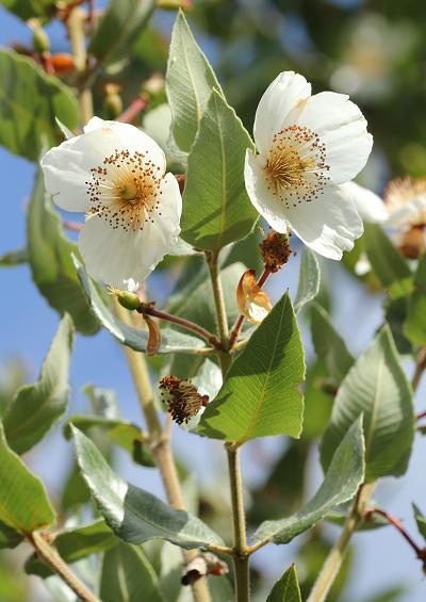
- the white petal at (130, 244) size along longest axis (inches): 1.5
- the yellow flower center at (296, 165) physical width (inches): 1.0
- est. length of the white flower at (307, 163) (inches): 2.4
